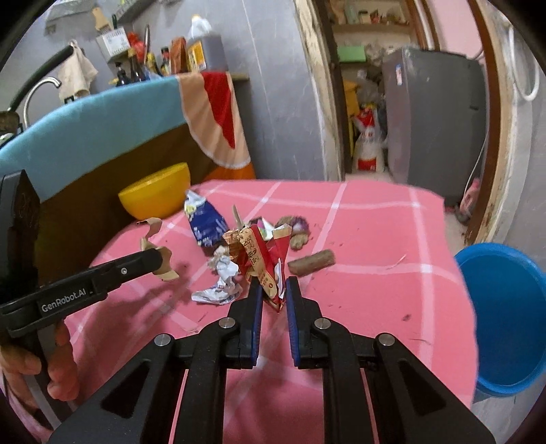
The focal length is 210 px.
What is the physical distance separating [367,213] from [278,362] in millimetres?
177

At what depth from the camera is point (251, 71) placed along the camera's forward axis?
1.700ft

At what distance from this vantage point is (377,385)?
0.051 m

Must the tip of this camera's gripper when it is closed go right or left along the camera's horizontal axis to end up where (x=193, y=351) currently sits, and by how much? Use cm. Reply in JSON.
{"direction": "left", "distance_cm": 3.0}

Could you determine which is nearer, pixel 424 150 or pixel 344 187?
pixel 344 187

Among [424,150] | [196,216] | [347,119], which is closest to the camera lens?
[196,216]

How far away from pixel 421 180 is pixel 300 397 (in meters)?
1.079

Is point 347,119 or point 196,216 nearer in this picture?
point 196,216

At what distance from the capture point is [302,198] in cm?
27.8

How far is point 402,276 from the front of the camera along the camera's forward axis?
13.2 centimetres

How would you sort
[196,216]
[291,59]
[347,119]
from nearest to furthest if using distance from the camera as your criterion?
[196,216] < [291,59] < [347,119]

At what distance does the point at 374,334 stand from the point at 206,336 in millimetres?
101

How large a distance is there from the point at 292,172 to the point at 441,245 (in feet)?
1.949

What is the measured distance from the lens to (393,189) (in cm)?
23.9

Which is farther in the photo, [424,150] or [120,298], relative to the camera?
[424,150]

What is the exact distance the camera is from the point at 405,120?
0.732 meters

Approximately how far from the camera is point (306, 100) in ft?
1.747

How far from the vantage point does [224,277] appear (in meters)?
0.150

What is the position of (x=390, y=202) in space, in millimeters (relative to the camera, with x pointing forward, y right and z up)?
(217, 140, 30)

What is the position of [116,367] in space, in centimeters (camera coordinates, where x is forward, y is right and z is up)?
(11.0, -13.1, -11.9)

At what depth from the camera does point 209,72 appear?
379mm

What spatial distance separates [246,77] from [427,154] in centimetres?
83.8

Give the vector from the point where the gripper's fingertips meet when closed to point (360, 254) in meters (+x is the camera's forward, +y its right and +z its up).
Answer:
(0.042, 0.078, 0.013)

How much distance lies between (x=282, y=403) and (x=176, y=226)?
0.818ft

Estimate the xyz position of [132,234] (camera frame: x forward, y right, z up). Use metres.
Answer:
(0.270, -0.211, -0.010)

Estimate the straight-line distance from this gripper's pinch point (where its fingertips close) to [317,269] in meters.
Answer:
0.058

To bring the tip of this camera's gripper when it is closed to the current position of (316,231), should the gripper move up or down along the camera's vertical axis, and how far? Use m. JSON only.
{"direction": "up", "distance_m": 0.032}
